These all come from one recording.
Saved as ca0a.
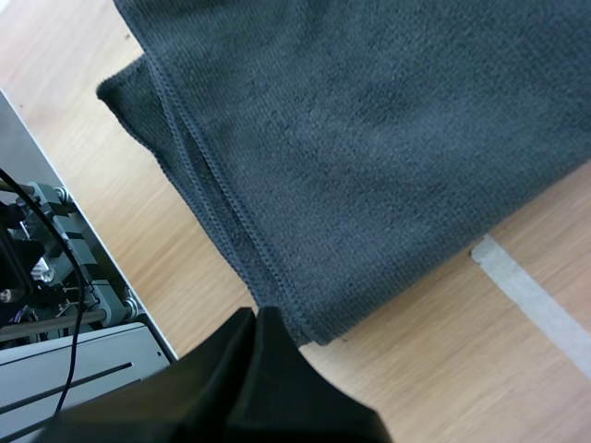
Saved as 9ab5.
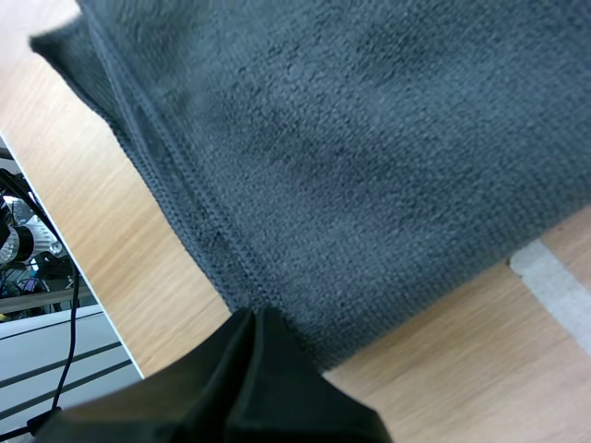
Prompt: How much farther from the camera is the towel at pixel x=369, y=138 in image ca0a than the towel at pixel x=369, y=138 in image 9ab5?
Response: 3.8 centimeters

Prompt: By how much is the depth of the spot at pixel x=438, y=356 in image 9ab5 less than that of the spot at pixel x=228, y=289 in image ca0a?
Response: 6.1 centimeters

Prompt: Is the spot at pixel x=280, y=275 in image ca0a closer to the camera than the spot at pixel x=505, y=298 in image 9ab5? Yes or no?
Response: no

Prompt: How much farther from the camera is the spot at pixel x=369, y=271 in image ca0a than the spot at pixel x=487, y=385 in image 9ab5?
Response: 2.4 centimeters

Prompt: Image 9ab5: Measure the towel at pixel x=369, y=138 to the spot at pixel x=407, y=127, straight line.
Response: about 1.1 centimeters

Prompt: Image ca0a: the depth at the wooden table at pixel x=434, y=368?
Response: about 14.9 centimeters

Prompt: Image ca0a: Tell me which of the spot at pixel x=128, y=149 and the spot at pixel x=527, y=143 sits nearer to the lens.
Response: the spot at pixel x=527, y=143

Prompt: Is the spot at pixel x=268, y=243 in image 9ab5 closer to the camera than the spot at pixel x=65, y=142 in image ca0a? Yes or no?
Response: yes

